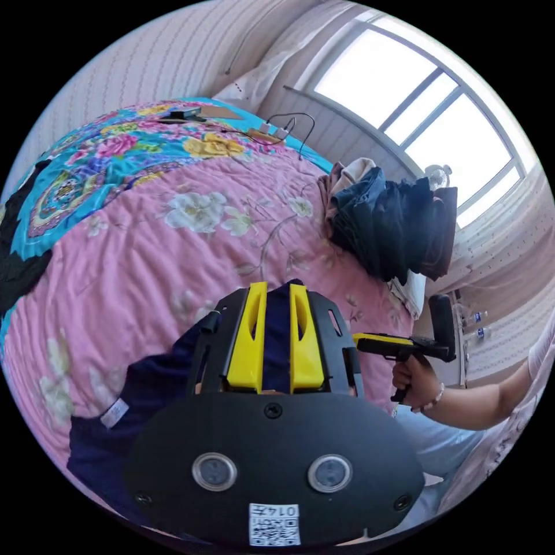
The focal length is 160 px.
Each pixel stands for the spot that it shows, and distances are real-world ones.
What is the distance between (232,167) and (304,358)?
53.9 centimetres

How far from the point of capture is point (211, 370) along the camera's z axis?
0.201ft

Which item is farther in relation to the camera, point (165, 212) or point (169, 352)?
point (165, 212)

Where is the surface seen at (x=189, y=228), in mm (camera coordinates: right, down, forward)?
(-168, -100, 264)

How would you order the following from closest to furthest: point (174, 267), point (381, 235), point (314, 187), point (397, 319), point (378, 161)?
point (174, 267), point (381, 235), point (397, 319), point (314, 187), point (378, 161)

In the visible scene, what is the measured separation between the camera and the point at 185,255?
24.4 cm

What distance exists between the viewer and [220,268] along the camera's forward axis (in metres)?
0.267

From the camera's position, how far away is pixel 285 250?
0.350 metres

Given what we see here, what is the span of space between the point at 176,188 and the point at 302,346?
41.3 cm

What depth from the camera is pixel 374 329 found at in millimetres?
380

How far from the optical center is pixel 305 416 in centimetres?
4.3

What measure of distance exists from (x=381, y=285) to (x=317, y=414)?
0.549 metres

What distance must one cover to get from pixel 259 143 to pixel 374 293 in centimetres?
80.5

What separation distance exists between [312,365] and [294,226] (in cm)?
37.7

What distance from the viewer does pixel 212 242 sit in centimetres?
27.6

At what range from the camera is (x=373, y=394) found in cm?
29.7

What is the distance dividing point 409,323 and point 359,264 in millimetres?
330

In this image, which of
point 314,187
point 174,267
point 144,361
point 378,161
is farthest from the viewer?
point 378,161

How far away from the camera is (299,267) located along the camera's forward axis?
0.355 m

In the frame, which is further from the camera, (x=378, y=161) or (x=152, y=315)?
(x=378, y=161)

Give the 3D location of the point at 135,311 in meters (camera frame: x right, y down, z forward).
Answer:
(-0.210, 0.042, 0.178)

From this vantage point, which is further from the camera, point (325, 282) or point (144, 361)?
point (325, 282)

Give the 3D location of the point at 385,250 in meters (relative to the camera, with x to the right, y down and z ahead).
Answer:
(0.295, -0.090, 0.392)
